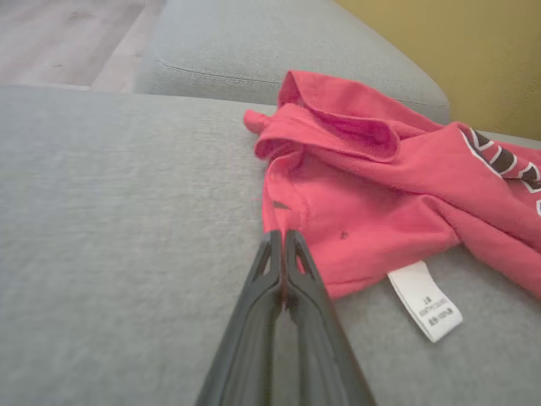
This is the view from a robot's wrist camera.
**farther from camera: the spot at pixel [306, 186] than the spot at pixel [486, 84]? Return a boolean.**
false

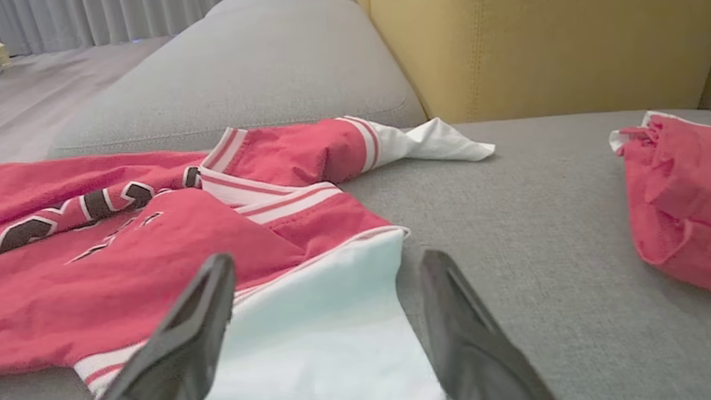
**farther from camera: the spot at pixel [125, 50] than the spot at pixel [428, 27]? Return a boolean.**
true

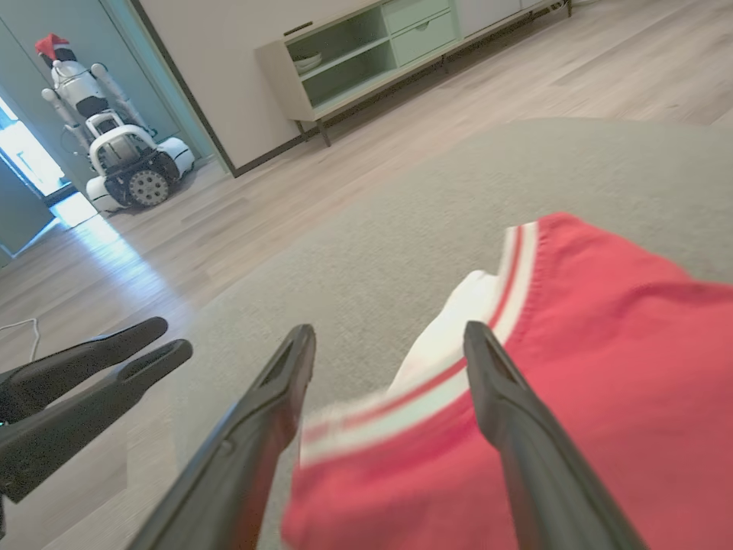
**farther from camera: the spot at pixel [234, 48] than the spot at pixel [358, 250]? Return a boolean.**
true

